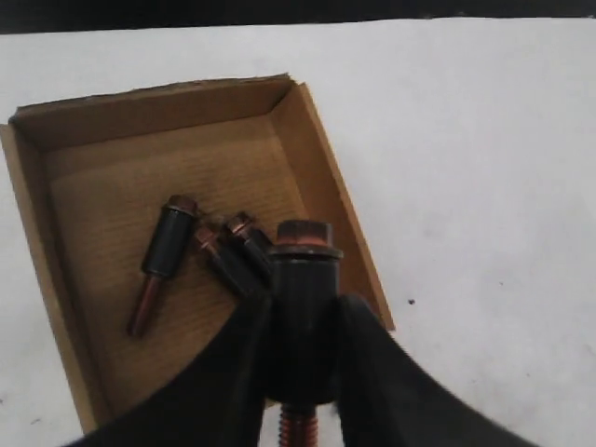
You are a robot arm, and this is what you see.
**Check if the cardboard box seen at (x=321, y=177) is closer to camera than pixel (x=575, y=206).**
Yes.

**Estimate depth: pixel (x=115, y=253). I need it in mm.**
I'd estimate 244 mm.

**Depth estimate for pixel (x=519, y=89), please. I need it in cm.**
About 39.9 cm.

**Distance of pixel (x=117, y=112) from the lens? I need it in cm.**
Close to 23.9 cm.

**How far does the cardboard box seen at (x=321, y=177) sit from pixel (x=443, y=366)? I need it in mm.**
Roughly 149 mm in a straight line.

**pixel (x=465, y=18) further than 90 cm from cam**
No.

